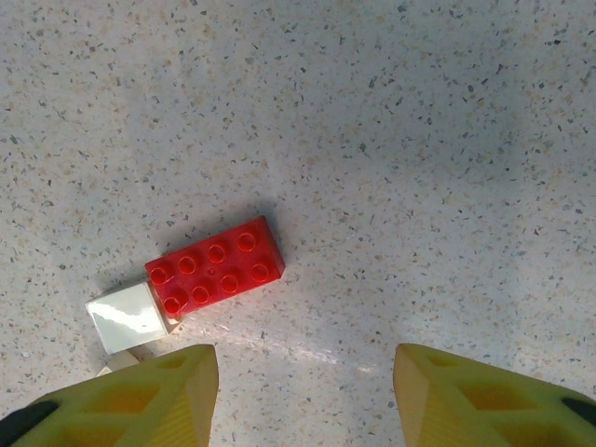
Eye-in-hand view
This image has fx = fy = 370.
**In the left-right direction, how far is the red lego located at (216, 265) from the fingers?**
It's 43 mm left.

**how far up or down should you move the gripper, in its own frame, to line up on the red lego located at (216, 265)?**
It's 25 mm down.

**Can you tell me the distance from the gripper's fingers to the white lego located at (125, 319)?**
It's 139 mm.

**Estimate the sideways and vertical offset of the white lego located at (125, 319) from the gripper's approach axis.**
Go 95 mm left and 58 mm down.

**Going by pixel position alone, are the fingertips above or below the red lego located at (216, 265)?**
The fingertips appear below the red lego located at (216, 265) in the image.

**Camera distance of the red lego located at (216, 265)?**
Close to 181 mm.

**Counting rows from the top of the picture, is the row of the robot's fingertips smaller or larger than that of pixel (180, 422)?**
The row number is smaller for the robot's fingertips.

